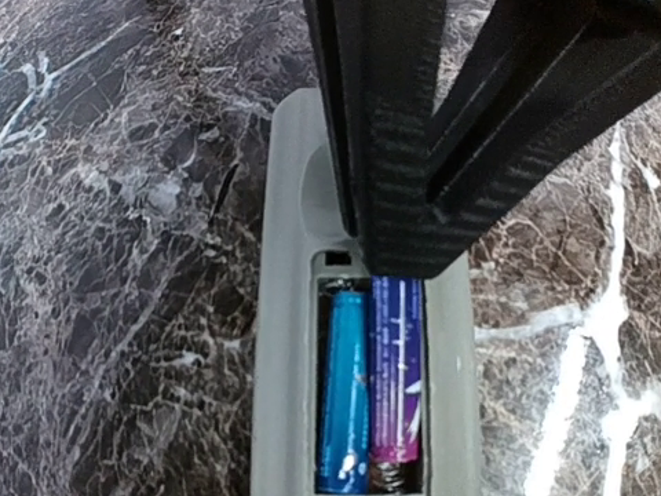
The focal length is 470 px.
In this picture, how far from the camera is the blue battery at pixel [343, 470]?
88 millimeters, roughly.
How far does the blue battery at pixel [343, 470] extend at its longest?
Best guess, 41 millimeters.
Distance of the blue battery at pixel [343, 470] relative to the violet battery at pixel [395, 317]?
Close to 32 millimeters.
